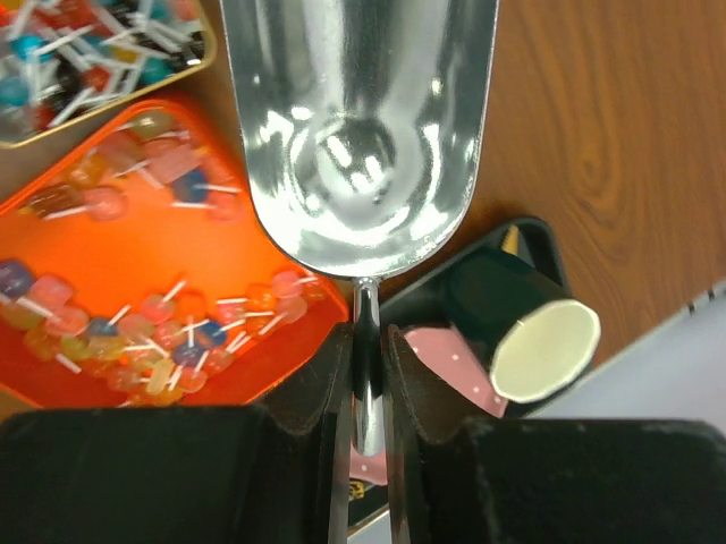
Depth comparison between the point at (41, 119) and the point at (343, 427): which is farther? The point at (41, 119)
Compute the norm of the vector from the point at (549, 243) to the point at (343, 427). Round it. 32 centimetres
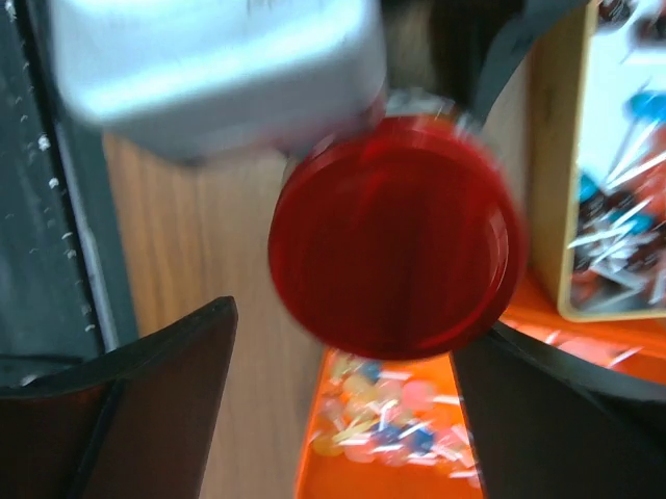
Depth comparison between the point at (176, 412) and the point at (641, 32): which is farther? The point at (641, 32)
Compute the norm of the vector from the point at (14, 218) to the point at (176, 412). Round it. 23 centimetres
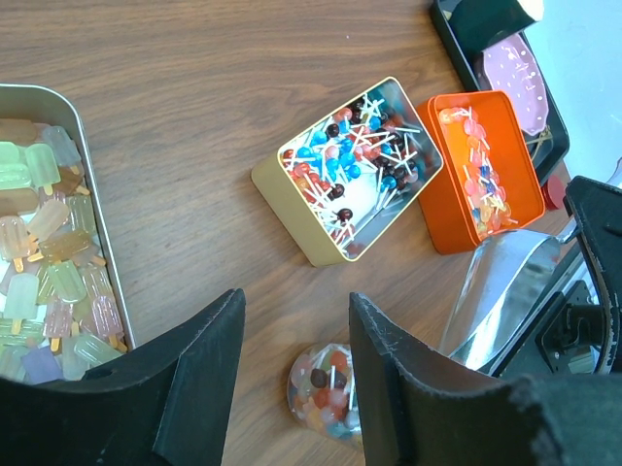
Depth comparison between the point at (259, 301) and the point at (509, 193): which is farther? The point at (509, 193)
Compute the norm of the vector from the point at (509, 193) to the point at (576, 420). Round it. 59 centimetres
